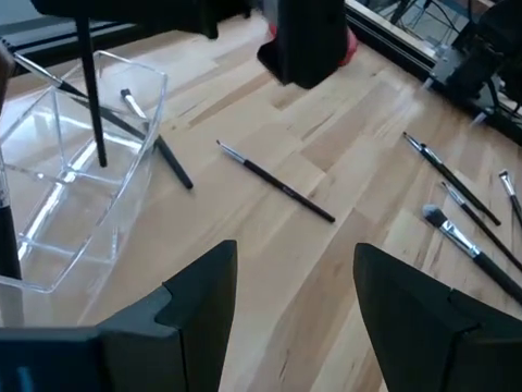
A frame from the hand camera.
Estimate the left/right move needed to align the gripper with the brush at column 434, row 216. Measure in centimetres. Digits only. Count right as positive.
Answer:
17.1
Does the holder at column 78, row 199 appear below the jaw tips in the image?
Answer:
no
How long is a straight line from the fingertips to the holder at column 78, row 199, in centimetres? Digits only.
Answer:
22.3
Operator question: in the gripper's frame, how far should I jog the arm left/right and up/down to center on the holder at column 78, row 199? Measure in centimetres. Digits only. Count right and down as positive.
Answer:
-15.7, 3.6
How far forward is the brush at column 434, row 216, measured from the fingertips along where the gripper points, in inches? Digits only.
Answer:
10.4
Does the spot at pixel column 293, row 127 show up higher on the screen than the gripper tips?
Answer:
yes
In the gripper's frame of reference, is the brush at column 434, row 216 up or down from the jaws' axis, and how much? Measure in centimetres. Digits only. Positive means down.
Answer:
9.6
